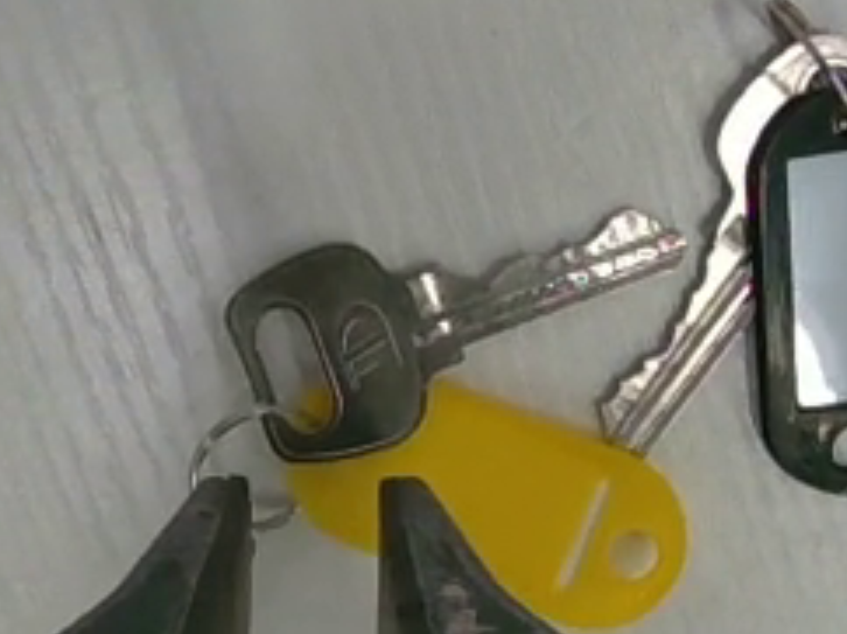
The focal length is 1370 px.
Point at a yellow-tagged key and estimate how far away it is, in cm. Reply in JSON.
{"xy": [568, 516], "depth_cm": 16.0}
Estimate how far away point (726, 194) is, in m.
0.154
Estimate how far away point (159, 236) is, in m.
0.157
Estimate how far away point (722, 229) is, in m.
0.154
